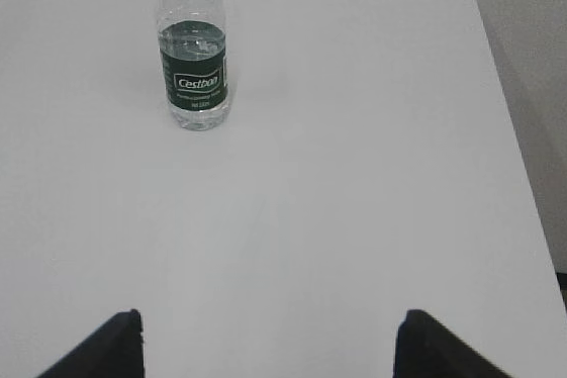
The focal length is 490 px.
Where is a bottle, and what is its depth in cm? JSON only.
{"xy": [192, 73], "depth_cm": 44.8}
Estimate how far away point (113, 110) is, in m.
0.526
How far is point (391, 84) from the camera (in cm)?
55.1
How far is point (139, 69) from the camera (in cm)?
57.0
